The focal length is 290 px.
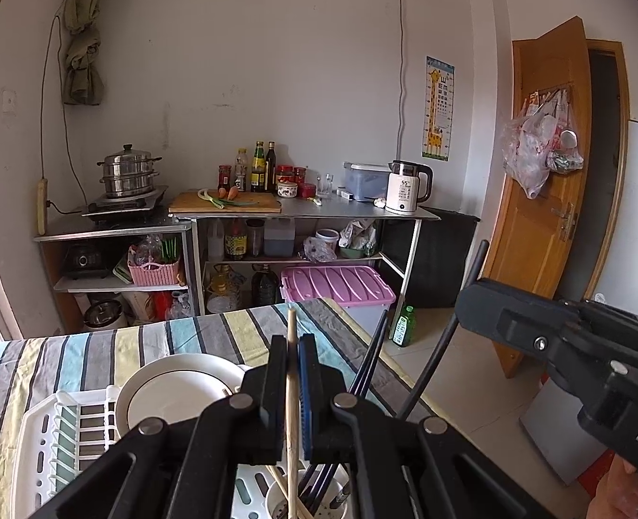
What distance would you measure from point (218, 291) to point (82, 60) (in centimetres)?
141.6

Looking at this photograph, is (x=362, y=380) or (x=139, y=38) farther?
(x=139, y=38)

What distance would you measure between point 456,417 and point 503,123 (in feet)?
5.726

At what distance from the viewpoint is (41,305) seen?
821 millimetres

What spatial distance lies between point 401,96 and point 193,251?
56.62 inches

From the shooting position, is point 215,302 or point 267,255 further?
point 267,255

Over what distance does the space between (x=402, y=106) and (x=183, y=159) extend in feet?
4.183

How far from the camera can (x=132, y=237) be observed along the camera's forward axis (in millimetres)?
1093

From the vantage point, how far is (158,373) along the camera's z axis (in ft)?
0.882

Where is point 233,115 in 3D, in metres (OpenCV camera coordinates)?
(-0.415, -0.732, 1.308)

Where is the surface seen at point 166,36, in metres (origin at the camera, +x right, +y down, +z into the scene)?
(-0.741, -1.159, 1.012)

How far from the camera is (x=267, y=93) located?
1.309 meters

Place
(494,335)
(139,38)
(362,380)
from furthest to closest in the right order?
(139,38) → (362,380) → (494,335)

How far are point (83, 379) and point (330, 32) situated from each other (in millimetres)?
1767

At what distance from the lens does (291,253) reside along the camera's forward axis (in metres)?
1.526

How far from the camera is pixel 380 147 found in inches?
62.64

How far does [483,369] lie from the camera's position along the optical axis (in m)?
1.381

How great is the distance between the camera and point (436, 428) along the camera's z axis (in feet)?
0.210

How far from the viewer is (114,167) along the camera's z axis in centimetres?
94.6

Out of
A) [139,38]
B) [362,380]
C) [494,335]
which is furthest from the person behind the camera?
[139,38]

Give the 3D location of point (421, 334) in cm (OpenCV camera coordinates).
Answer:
(63.0, 44.9, 165.7)

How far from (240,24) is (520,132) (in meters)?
1.495
